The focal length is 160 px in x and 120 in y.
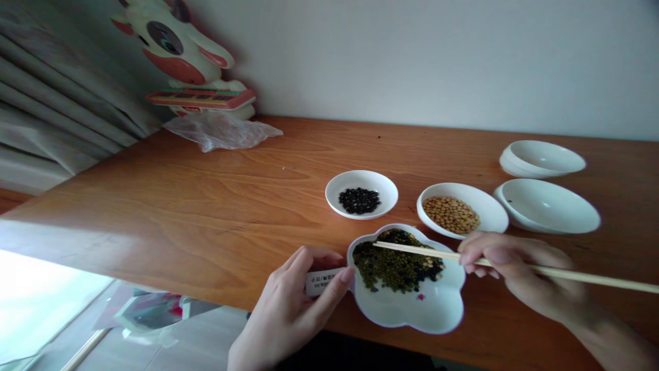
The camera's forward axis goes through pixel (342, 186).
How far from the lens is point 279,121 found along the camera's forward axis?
0.518 metres

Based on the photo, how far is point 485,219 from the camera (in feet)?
0.820

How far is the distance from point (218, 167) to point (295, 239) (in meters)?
0.305

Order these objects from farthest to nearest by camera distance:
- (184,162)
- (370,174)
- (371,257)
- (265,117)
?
1. (265,117)
2. (184,162)
3. (370,174)
4. (371,257)

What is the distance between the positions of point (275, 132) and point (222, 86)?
0.727 ft

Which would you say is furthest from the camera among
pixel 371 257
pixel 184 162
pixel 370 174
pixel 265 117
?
pixel 265 117

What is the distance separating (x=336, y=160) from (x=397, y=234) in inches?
9.76

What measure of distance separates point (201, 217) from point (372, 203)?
0.319 m

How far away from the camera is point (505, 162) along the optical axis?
1.103 feet

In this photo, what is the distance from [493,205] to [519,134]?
16.21 inches

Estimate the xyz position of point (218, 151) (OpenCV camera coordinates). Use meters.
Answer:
(-0.322, -0.121, 0.417)

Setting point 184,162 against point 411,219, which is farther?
point 184,162

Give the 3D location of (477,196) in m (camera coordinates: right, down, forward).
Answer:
(0.217, 0.021, 0.256)

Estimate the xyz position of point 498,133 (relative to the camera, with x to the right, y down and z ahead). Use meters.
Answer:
(0.442, -0.198, 0.450)

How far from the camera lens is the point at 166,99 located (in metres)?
0.435

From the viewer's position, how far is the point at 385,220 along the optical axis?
0.285 m

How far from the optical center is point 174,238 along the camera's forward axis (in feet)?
0.887

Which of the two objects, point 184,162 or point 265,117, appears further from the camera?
point 265,117

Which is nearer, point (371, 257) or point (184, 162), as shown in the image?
point (371, 257)

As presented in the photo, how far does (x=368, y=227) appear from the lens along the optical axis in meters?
0.277

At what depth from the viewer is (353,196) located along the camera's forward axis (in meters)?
0.302

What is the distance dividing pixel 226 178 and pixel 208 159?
112 mm

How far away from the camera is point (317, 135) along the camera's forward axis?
457 mm
